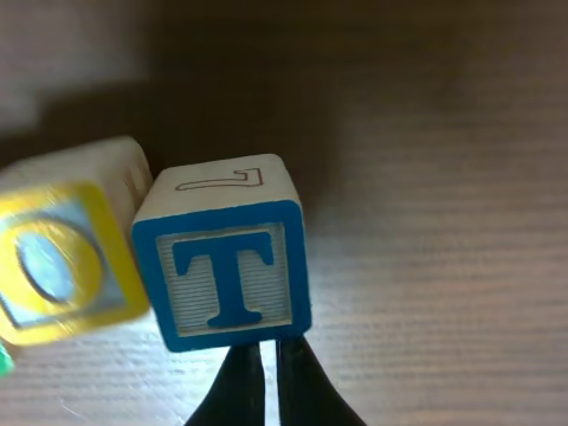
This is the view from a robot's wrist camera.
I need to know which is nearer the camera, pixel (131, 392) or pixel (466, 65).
Pixel (466, 65)
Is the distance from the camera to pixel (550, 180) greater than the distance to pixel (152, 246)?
Yes
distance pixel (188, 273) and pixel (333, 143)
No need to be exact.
About 5 cm
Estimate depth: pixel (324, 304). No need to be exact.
About 11 cm
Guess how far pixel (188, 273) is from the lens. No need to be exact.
About 7 cm
